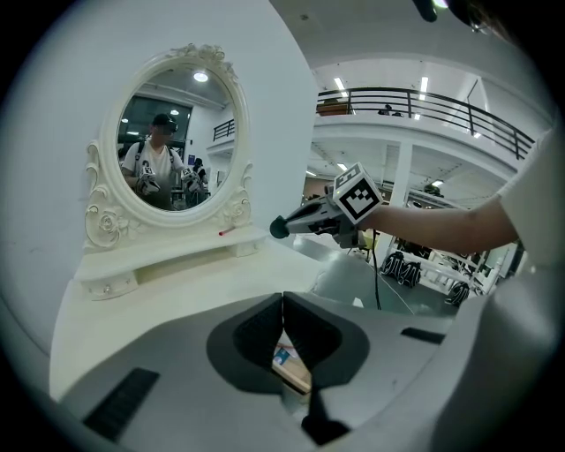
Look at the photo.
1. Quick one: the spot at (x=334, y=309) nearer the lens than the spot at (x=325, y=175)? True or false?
true
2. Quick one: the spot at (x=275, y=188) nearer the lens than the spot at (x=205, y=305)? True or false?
false
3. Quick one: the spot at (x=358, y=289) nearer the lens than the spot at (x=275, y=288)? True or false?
false
